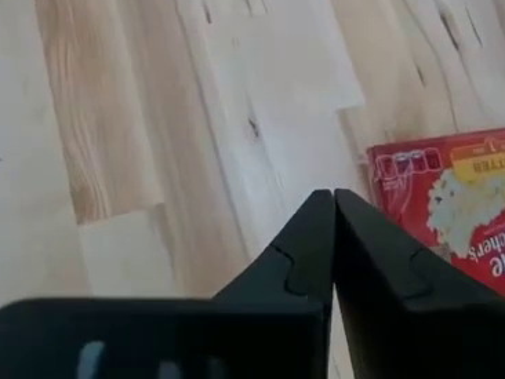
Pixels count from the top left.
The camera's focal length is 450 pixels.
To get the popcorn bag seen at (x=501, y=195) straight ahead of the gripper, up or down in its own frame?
Down
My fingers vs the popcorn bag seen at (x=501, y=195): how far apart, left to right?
11.8 cm right
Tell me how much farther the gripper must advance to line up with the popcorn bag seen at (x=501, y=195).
Approx. 14.8 cm
